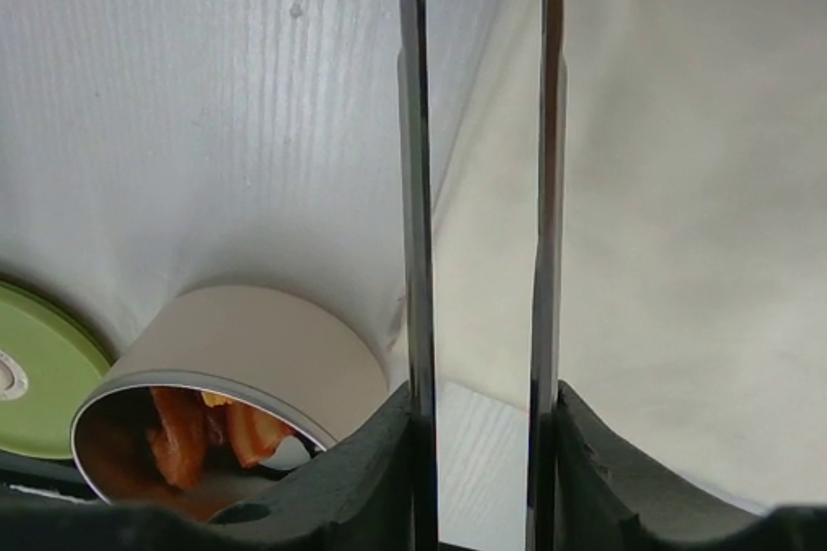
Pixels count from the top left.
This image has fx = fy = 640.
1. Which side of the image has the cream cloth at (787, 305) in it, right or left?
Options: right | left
right
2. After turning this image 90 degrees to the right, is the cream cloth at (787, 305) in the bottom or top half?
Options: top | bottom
bottom
